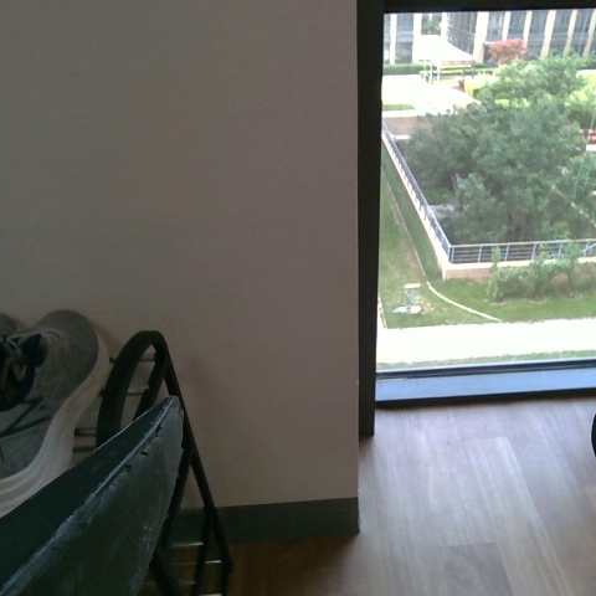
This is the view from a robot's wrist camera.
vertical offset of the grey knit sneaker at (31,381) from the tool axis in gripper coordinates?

20.9 centimetres down.

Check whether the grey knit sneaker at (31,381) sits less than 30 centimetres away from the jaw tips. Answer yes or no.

No.

